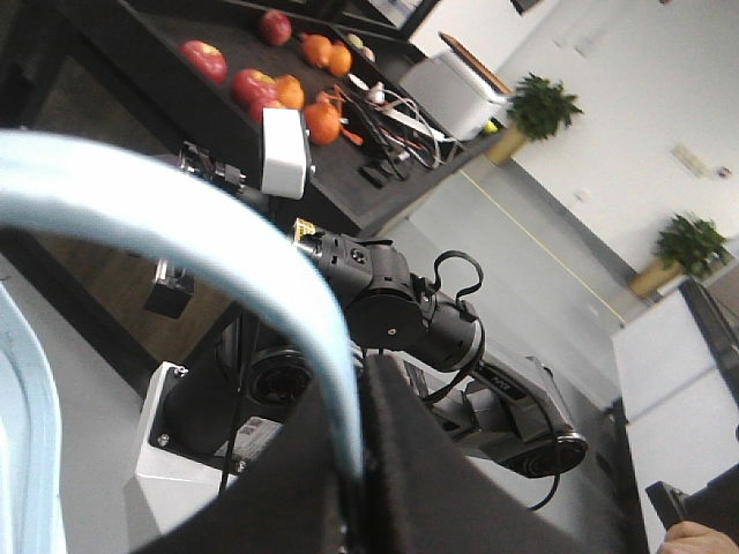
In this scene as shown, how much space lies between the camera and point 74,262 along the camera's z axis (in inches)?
56.26

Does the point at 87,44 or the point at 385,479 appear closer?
the point at 385,479

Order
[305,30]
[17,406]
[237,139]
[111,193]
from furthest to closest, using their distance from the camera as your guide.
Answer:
[305,30] → [237,139] → [17,406] → [111,193]

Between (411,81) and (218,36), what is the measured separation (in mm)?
1035

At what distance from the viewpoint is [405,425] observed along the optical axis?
0.088 meters

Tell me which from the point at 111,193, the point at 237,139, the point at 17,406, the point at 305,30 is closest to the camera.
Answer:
the point at 111,193

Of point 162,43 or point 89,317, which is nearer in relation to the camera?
point 162,43

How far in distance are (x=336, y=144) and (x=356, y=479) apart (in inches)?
55.69

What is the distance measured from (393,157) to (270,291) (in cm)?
161.5

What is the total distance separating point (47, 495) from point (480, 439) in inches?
15.65

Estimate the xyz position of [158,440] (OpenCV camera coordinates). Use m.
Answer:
(-0.175, 0.164, 0.511)

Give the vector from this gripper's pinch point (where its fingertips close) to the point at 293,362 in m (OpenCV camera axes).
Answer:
(-0.049, 0.055, 0.333)

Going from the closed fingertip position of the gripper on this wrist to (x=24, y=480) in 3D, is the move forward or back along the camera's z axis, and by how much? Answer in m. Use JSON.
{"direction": "forward", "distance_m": 0.125}

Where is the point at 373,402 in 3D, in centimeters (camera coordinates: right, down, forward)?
(0.3, 2.5, 9.7)

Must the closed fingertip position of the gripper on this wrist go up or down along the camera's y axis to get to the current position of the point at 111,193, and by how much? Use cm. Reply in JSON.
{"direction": "up", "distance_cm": 3.7}

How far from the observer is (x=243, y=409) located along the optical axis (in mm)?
477

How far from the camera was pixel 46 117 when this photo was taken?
1.300 meters

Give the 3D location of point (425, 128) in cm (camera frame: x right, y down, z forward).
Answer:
(24.4, -44.6, 199.1)

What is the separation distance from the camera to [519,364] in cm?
52.2

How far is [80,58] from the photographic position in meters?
1.231

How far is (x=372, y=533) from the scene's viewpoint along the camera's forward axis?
8.5 cm

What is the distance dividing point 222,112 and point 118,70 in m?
0.287

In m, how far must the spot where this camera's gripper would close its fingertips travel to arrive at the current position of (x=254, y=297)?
0.051

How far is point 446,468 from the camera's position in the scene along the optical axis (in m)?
0.076

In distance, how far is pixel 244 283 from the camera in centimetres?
7.7

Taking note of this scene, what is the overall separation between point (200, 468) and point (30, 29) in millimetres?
1135

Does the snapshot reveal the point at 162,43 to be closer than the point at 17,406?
No
